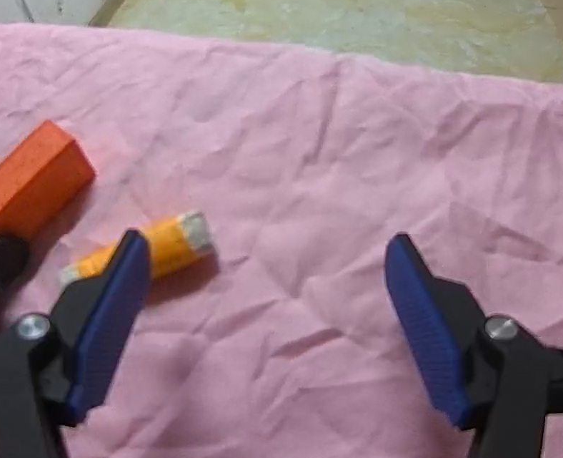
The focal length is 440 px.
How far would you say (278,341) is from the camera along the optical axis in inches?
5.33

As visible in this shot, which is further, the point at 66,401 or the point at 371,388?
the point at 371,388

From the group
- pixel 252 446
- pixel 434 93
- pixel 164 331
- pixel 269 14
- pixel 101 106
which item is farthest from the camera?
pixel 269 14

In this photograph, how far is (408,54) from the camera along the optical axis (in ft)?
4.129

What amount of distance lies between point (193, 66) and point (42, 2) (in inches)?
54.24

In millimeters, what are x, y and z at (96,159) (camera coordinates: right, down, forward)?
(-81, -28, 180)

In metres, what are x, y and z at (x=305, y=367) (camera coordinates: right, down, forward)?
(0.007, 0.043, 0.130)

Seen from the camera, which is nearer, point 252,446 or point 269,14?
point 252,446

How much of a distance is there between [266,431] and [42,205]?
12.0cm

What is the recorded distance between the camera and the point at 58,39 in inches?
9.09

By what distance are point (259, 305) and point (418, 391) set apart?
5.7cm

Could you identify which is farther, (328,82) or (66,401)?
(328,82)

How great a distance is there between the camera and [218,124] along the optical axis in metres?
0.182

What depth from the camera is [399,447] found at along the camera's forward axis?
114mm

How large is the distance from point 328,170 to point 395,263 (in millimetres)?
60

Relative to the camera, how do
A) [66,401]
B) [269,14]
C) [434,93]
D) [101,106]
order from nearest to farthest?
[66,401]
[434,93]
[101,106]
[269,14]

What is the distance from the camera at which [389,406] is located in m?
0.121

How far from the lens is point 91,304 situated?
0.085 metres

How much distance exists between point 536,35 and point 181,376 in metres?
1.594

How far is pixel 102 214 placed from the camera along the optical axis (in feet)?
0.545

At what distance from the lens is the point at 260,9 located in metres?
1.465

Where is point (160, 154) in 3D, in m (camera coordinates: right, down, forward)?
(-0.051, -0.030, 0.177)

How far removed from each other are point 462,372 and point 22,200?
6.22 inches
